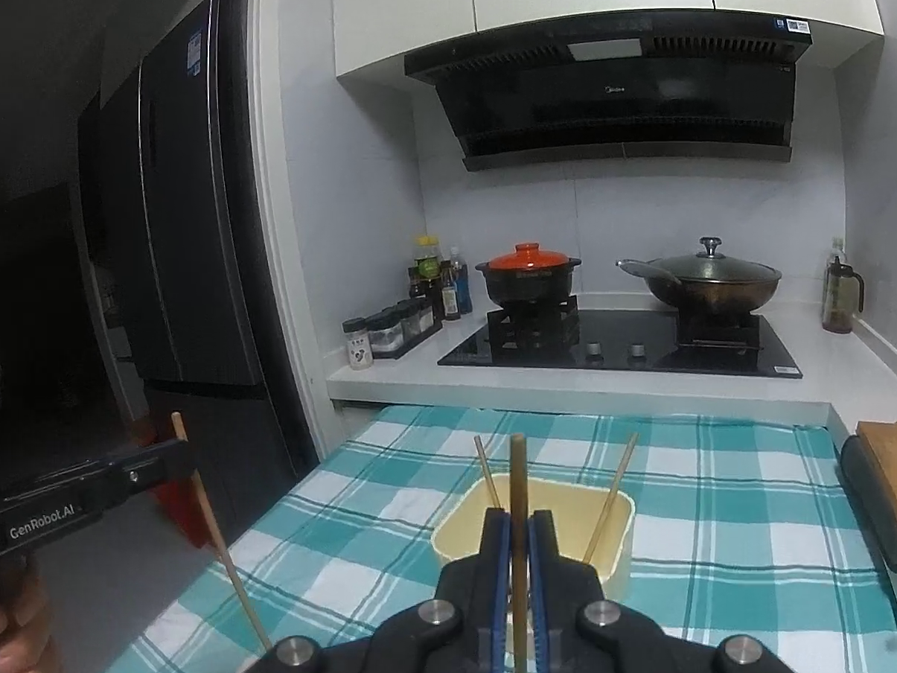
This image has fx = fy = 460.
1. Fingers open to 13 cm. Is the red-lidded pot at (533, 275) narrow enough for them?
No.
2. If the red-lidded pot at (533, 275) stays put, which way does the wok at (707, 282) go to reach it, right or left?
Left.
